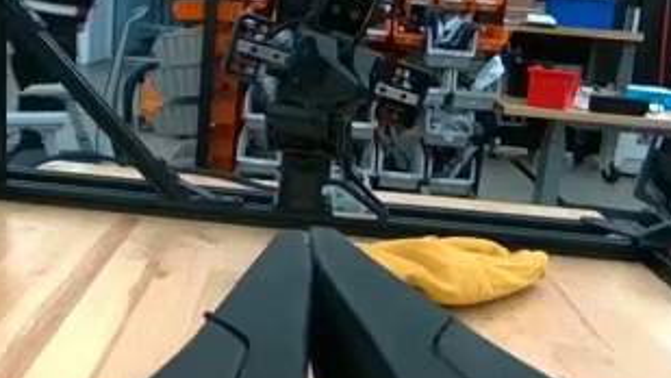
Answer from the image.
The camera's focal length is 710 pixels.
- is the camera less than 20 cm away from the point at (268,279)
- yes
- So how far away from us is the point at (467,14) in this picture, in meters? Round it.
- approximately 2.25 m
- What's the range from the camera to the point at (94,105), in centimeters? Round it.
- approximately 73 cm
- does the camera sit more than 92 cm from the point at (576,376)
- no
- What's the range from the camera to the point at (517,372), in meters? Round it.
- approximately 0.07 m
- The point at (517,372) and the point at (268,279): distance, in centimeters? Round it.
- approximately 3 cm
